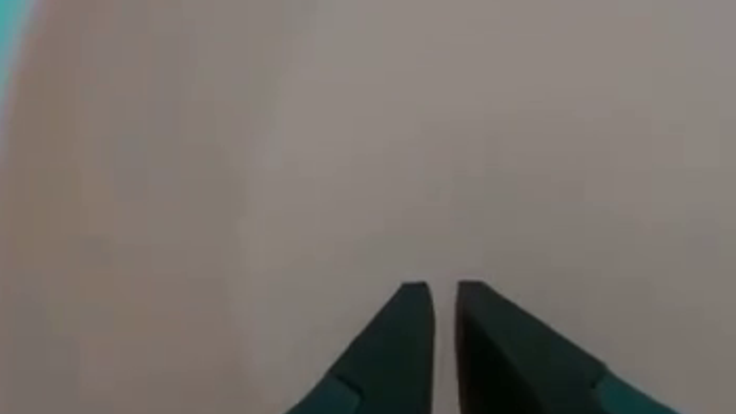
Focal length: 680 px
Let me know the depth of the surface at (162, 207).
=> approximately 4.8 inches
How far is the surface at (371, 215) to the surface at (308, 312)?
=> approximately 0.8 inches
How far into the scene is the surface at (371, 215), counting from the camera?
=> approximately 4.8 inches
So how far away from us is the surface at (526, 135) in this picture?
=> approximately 4.9 inches
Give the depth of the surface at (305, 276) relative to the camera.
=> approximately 4.8 inches
